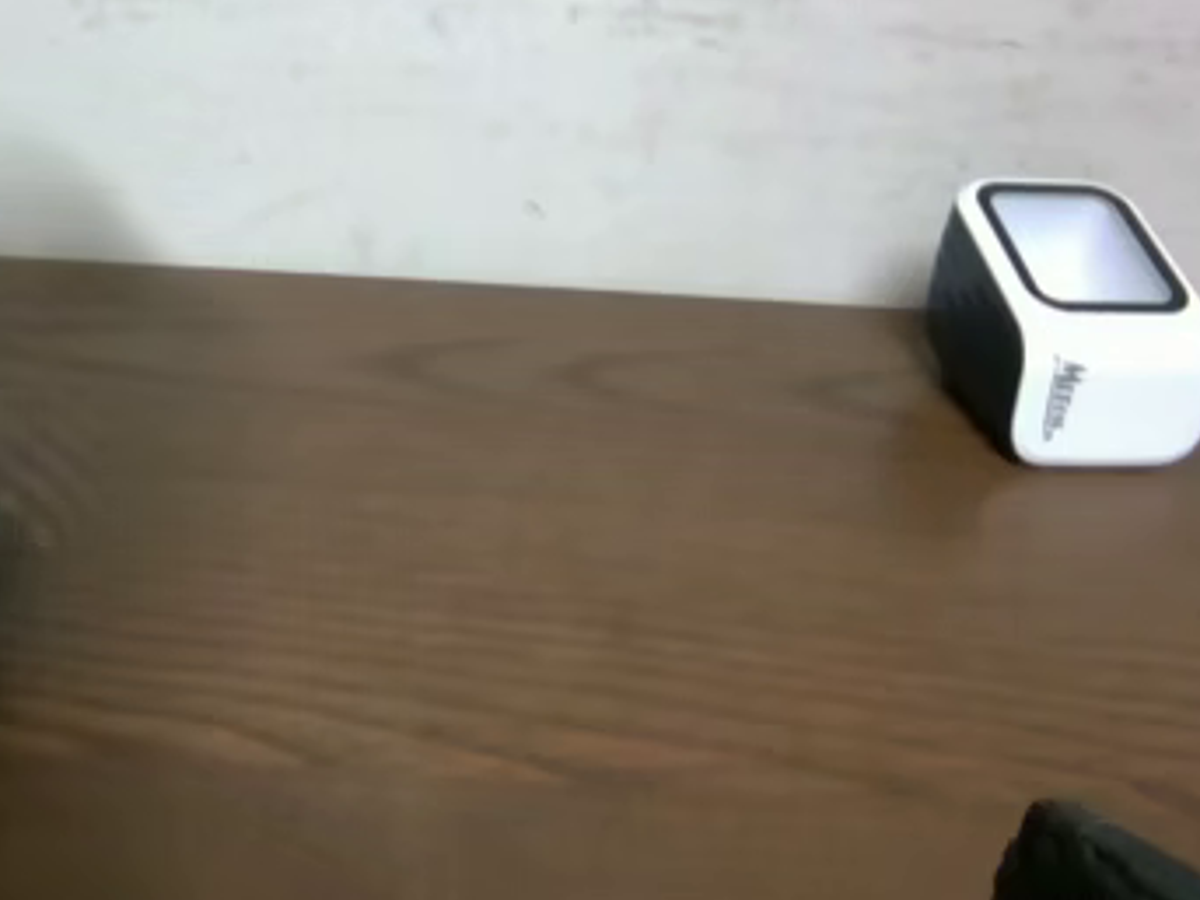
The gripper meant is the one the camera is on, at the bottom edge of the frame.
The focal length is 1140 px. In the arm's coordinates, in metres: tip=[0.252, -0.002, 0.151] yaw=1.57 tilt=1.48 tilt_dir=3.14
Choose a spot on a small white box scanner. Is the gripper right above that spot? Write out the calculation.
Small white box scanner: at (1072, 323)
Spot straight below the gripper: below the image
Error right in the image ~ 0.252 m
Error up in the image ~ 0.351 m
Image right, in the arm's axes = (cos(yaw), sin(yaw)) = (cos(1.57), sin(1.57)) = (0.001, 1.000)
Image up, in the arm's axes = (-sin(yaw), cos(yaw)) = (-1.000, 0.001)
Move = error right * image right + error up * image up = 0.252 * (0.001, 1.000) + 0.351 * (-1.000, 0.001) = (-0.351, 0.252) m
Goal = tip + move = (0.252, -0.002) + (-0.351, 0.252) = (-0.099, 0.250) m
Distance to move = sqrt((-0.351)**2 + 0.252**2) = 0.432 m
Lined up (within 0.02 m)? 0.432 >= 0.02, so no
